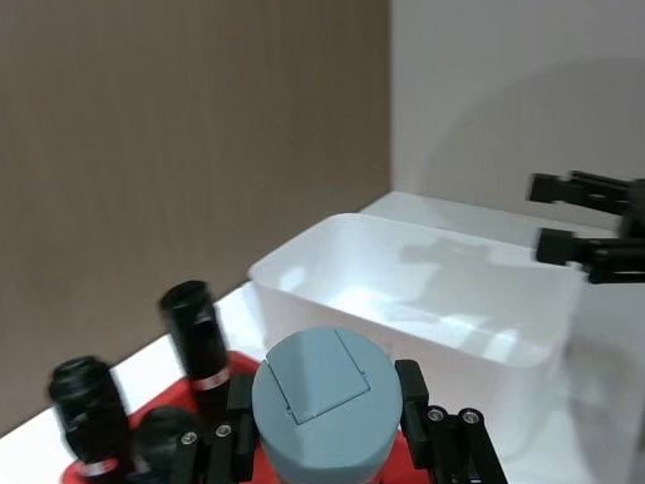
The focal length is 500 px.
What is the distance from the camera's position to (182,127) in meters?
0.572

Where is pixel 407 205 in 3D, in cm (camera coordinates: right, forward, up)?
(15.8, 93.4, 7.0)

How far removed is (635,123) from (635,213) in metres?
0.514

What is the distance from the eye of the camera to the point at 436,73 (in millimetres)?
840

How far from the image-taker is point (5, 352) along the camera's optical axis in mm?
464

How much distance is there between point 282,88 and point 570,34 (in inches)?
16.36

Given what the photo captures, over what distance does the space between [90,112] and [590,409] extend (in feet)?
1.876

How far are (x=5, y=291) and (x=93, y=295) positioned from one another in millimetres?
91

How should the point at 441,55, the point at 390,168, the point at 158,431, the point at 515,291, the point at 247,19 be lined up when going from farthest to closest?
1. the point at 390,168
2. the point at 441,55
3. the point at 247,19
4. the point at 515,291
5. the point at 158,431

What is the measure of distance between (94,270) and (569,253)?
455 millimetres

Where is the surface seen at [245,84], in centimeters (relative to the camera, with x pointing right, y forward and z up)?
(-10.1, 63.3, 20.5)

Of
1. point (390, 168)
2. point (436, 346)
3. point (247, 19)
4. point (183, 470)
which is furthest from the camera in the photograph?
point (390, 168)

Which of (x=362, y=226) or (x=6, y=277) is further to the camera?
(x=362, y=226)

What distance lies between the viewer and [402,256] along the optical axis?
61.5 centimetres

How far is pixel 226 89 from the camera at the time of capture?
2.002 feet

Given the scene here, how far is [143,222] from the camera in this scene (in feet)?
1.834

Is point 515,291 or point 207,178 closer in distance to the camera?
point 515,291

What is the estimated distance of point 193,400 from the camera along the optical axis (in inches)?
16.25

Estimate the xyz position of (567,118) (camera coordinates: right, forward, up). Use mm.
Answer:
(370, 749, 187)

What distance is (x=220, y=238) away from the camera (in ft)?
2.177

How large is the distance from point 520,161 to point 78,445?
2.456 ft

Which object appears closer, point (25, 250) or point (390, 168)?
point (25, 250)

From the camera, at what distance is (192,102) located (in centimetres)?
57.5
